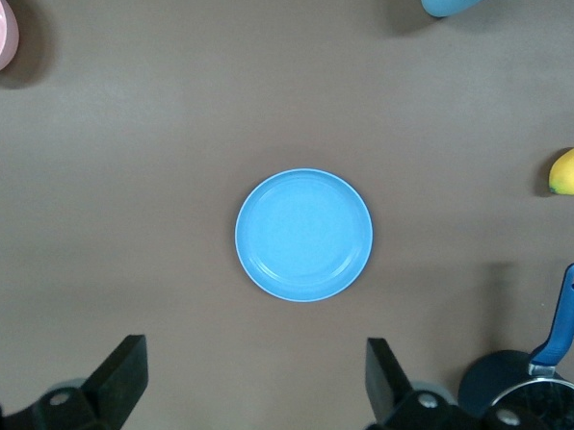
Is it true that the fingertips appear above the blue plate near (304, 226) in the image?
No

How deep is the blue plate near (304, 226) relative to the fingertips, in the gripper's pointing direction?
39.2 cm

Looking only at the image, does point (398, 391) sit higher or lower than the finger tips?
Lower

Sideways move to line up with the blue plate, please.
Right by 4.4 cm

